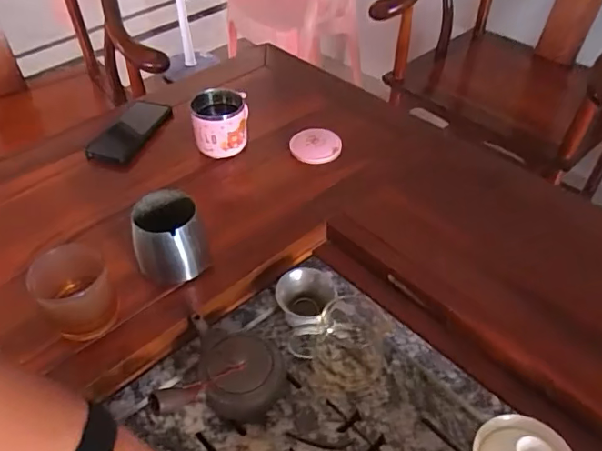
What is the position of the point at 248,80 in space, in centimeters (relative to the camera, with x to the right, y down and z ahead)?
(-9.8, -27.0, 96.2)

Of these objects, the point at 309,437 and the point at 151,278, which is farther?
the point at 151,278

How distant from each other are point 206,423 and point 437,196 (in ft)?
1.440

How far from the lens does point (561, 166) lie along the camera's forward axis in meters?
1.194

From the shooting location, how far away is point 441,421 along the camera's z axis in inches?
21.41

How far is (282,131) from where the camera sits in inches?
33.00

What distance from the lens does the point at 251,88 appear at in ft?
3.091

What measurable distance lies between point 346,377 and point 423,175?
33.8cm

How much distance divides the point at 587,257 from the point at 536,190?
0.117 metres

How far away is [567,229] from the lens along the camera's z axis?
2.233 feet

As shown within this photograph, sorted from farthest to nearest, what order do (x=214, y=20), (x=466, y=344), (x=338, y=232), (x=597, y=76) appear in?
(x=214, y=20) > (x=597, y=76) > (x=338, y=232) > (x=466, y=344)

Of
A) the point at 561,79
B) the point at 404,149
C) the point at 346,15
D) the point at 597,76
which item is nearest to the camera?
the point at 404,149

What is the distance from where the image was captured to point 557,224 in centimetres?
68.8

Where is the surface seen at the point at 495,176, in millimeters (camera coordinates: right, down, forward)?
(278, -69, 749)

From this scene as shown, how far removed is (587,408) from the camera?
0.537 m

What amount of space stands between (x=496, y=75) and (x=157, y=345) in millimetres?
1383

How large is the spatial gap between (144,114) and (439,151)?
497 mm

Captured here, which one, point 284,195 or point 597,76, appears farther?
point 597,76

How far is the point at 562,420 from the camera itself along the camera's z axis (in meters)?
0.538

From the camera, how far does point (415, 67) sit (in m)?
1.480

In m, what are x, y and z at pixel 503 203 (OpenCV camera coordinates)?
(0.279, -0.030, 0.722)

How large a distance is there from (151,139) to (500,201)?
1.803 feet

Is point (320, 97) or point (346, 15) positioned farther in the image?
point (346, 15)
